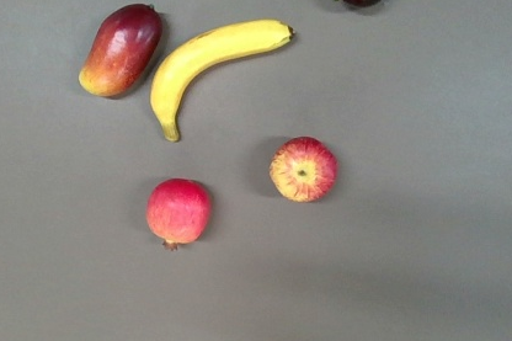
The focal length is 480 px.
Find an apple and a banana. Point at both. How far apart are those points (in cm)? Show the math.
Apple: pixel (303, 168), depth ≈ 52.7 cm
Banana: pixel (243, 38), depth ≈ 53.5 cm
Difference across the image ≈ 16.0 cm
Depth difference = 53.5 - 52.7 = 0.8 cm
Straight-line distance = √(difference across the image² + depth difference²) = √(16.0² + 0.8²) = 16.0 cm
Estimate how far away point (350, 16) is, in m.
0.550
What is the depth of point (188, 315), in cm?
64.6
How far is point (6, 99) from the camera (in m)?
0.623
